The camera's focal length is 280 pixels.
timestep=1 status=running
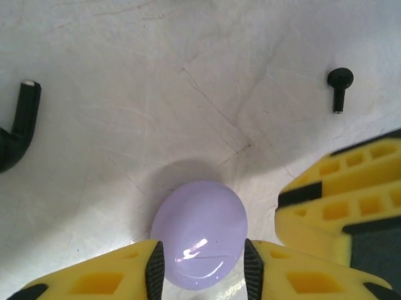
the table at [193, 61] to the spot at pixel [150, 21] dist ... 1 inch.
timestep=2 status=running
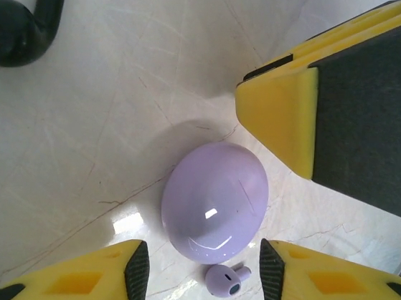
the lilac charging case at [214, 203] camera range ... 4 inches.
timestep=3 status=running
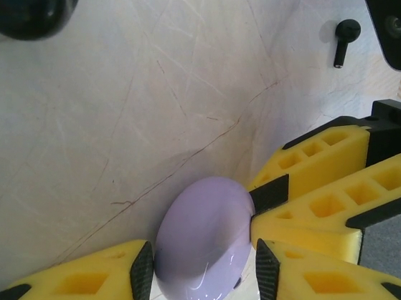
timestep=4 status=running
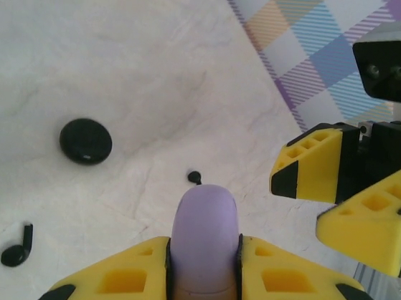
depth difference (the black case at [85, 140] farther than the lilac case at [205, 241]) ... 8 inches.
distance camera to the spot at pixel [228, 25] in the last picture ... 25 inches.
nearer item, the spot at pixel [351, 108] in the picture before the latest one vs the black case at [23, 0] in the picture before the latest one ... The black case at [23, 0] in the picture before the latest one.
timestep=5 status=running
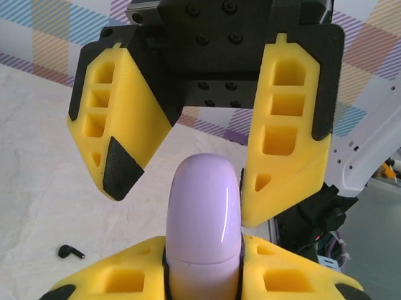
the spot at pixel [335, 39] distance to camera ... 4 inches.
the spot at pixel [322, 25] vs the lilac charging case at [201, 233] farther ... The spot at pixel [322, 25].
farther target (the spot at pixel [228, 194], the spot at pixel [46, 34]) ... The spot at pixel [46, 34].
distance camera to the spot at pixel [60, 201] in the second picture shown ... 3 inches.
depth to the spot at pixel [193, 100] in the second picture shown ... 4 inches.
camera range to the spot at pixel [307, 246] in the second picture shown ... 8 inches.
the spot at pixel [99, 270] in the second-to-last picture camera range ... 3 inches.
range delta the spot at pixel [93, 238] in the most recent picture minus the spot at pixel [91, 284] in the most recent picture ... 13 inches.
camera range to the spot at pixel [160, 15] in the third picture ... 3 inches.
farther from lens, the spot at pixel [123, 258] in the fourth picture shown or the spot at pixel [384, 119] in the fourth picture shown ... The spot at pixel [384, 119] in the fourth picture shown.
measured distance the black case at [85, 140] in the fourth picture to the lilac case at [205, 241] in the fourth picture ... 9 inches.
